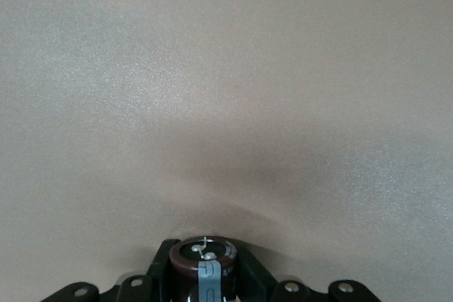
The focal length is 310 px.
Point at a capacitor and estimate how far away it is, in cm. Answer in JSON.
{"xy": [203, 261], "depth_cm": 13.0}
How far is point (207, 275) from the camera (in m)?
0.126
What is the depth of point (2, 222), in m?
0.158
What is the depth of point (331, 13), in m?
0.142
